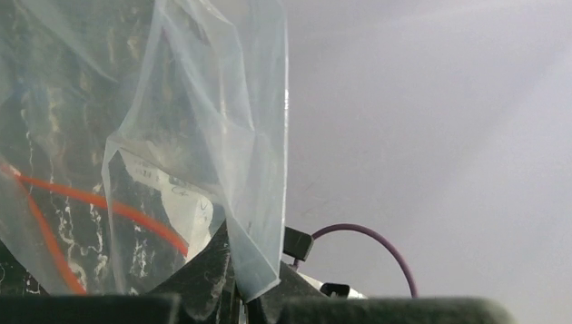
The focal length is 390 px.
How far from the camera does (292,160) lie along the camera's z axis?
0.801m

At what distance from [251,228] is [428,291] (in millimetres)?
692

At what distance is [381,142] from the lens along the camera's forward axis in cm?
75.6

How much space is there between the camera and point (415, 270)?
731 mm

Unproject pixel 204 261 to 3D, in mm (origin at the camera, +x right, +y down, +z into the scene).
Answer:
(-20, 25, 95)

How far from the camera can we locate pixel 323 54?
2.598 ft

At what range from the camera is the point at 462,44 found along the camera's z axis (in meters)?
0.726

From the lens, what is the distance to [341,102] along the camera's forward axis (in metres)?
0.779

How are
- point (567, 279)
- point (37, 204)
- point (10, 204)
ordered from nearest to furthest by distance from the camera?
1. point (10, 204)
2. point (37, 204)
3. point (567, 279)

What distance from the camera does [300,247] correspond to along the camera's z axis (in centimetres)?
33.5

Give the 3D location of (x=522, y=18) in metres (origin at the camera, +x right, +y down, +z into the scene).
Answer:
(0.393, -0.239, 0.704)

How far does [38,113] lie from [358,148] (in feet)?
1.790

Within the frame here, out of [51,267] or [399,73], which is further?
[399,73]

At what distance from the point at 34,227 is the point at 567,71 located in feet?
2.652

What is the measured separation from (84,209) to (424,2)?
66.9 centimetres

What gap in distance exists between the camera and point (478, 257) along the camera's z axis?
706mm

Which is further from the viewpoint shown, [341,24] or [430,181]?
[341,24]

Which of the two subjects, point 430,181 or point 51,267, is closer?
point 51,267

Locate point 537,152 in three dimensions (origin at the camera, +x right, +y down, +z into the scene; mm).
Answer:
(413, -16, 690)

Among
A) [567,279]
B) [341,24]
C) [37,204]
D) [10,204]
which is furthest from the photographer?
[341,24]

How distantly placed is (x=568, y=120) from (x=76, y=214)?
0.748 metres

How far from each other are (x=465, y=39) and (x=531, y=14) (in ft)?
0.338

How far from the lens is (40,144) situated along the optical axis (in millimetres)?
397
